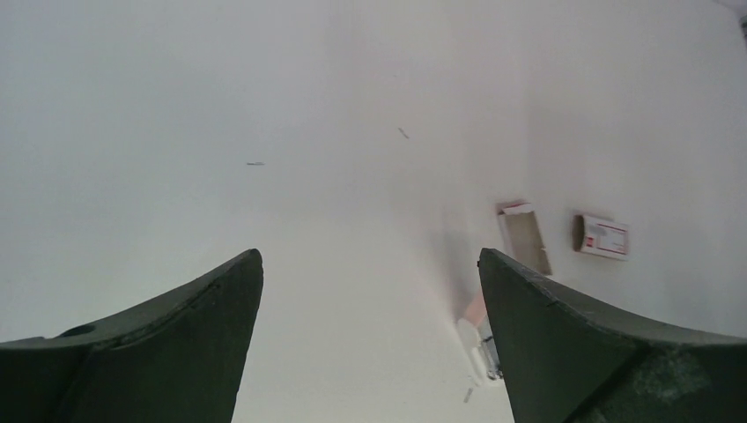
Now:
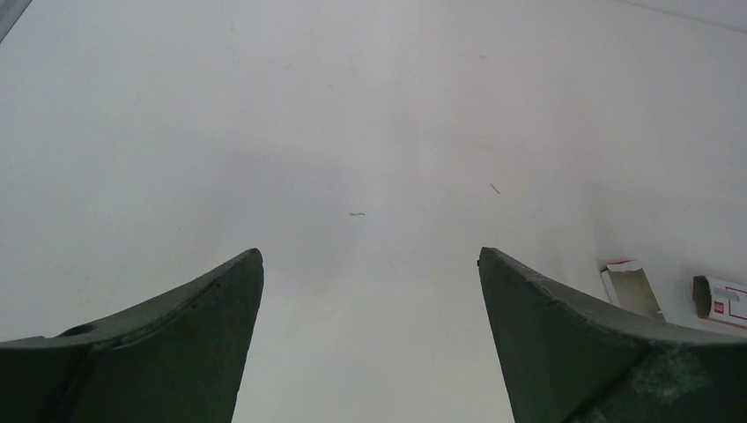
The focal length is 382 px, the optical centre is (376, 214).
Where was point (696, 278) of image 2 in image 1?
[575, 217]
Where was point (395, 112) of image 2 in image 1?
[297, 44]
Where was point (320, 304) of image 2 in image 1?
[216, 263]
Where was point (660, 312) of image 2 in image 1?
[543, 249]
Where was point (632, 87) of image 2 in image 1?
[542, 26]
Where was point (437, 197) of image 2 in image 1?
[342, 144]
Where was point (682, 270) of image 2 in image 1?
[565, 209]
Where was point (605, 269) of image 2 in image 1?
[502, 212]
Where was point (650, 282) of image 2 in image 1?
[539, 223]
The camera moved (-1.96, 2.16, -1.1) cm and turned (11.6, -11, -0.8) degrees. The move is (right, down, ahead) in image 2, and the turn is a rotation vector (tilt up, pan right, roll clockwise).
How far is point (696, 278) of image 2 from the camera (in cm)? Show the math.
Same point in image 1: (575, 217)
Lens distortion: small
Without the rotation = (575, 217) rotated by (-11.6, 11, 0.8) degrees = (686, 305)
Disparity in y = 305 − 278 = 27 px
Pixels from centre = 305 − 214 = 91 px
Depth = (focal length × move down − pixels from centre × move ahead) / disparity = (382 × 2.16 − 91 × (-1.1)) / 27 = (825.12 − (-100.1)) / 27 = 925.22 / 27 = 34.3 cm
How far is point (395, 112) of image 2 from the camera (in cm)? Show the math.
Same point in image 1: (297, 44)
Lens distortion: small
Without the rotation = (297, 44) rotated by (-11.6, 11, 0.8) degrees = (376, 132)
Disparity in y = 132 − 112 = 20 px
Pixels from centre = 132 − 214 = -82 px
Depth = (focal length × move down − pixels from centre × move ahead) / disparity = (382 × 2.16 − (-82) × (-1.1)) / 20 = (825.12 − 90.2) / 20 = 734.92 / 20 = 36.7 cm
